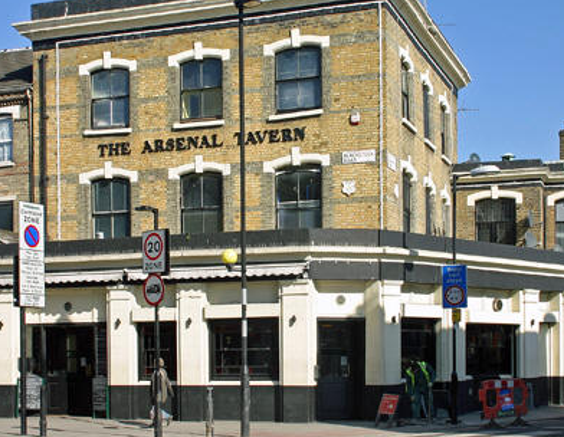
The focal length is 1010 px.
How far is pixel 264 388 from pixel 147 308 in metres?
3.80

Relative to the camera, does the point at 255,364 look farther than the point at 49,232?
No

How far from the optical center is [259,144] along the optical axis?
2758 centimetres

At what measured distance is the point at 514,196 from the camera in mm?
38973

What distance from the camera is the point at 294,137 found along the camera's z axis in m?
27.1

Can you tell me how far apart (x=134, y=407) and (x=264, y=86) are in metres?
9.09

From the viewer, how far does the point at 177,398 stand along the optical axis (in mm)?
25541

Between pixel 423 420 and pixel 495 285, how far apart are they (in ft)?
17.9

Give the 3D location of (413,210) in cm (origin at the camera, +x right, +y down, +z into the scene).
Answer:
(380, -23, 2918)

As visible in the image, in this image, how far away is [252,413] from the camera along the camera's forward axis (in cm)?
2486

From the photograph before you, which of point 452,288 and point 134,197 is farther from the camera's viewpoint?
point 134,197

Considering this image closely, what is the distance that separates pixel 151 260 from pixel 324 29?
861 centimetres

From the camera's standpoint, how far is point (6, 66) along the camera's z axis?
33.8 meters

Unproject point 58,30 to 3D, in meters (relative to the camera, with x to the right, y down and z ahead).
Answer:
(-6.56, -5.51, 29.86)

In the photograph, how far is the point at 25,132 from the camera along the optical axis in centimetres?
3054

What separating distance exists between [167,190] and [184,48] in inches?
159

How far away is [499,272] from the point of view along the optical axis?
28936 mm

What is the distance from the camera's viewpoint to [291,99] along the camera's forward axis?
89.7 feet

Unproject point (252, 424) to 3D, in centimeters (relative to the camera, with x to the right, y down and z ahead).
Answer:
(-69, 489, 2431)

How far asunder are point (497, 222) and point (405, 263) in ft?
49.9
